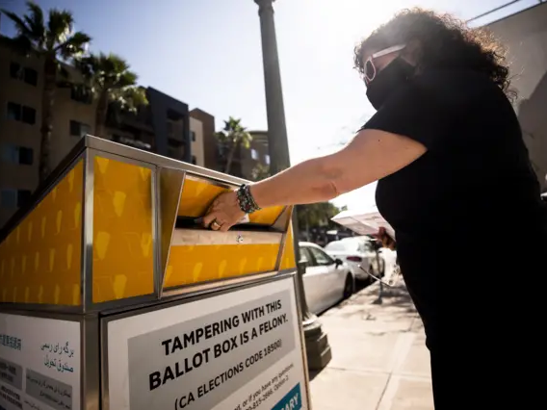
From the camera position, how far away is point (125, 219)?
3.86ft

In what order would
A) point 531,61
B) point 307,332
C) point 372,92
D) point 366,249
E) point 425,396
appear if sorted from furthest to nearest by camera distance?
point 366,249, point 531,61, point 307,332, point 425,396, point 372,92

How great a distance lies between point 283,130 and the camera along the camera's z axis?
160 inches

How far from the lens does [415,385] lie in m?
3.30

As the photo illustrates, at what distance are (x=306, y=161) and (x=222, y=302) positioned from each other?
2.67 feet

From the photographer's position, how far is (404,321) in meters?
5.61

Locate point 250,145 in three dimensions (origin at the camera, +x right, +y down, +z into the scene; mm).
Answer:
(-2573, -6745, 38205)

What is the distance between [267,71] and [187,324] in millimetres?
3480

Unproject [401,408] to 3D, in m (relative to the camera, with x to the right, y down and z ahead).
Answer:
(1.09, 1.75, 2.90)

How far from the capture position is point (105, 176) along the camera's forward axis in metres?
1.13

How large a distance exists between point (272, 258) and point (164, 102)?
84.0 feet

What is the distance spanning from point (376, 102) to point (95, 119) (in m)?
20.9

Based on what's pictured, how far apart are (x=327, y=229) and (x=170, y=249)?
43.5 m

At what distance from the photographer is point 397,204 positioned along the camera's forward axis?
111 cm

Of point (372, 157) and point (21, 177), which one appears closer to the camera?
point (372, 157)

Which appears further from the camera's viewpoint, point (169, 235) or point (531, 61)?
point (531, 61)

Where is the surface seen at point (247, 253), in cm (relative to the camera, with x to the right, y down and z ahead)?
(-14, 26, 178)

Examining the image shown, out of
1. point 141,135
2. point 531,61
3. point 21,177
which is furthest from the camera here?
point 141,135

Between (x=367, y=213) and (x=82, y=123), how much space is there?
891 inches

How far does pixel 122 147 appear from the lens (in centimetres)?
117

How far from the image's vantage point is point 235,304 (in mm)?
1626

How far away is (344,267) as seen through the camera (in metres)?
8.34
